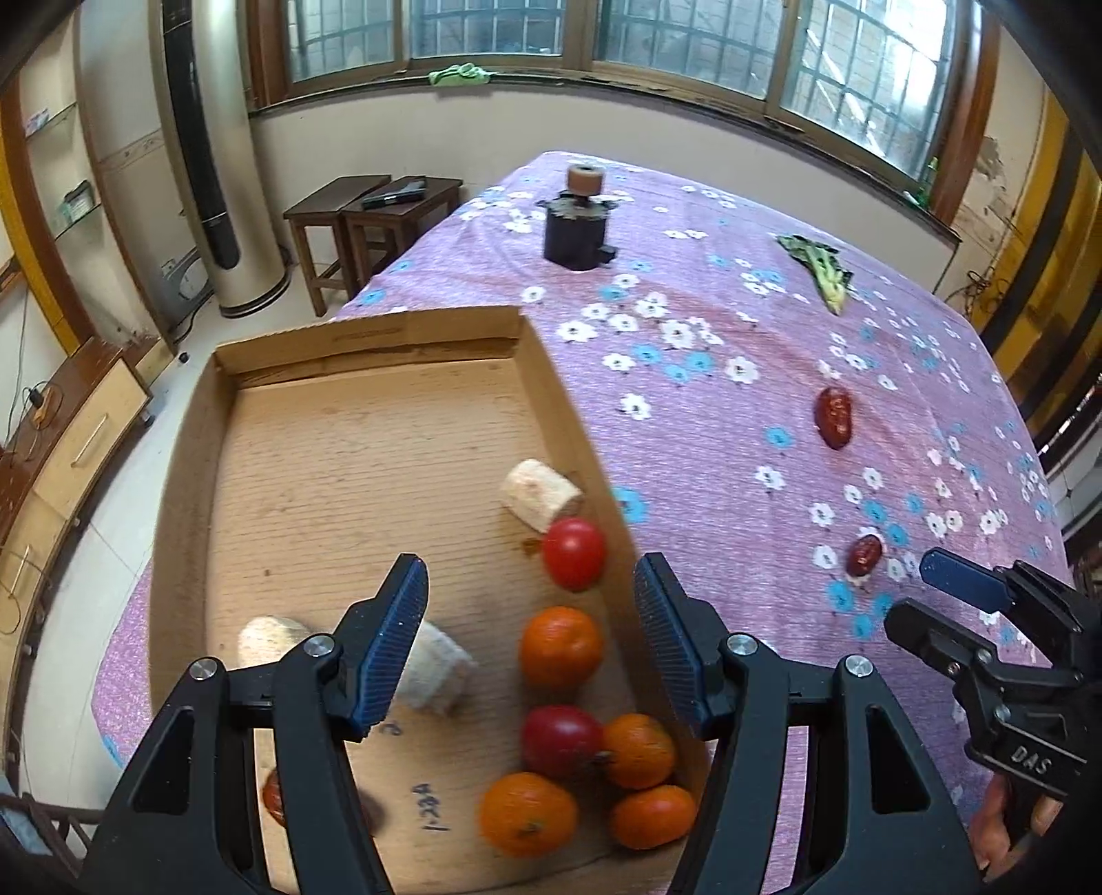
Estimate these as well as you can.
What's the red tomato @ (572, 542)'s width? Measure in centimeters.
2.8 centimeters
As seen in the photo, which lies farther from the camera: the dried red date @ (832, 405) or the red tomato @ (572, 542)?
The dried red date
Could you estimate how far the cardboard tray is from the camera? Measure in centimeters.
21.9 centimeters
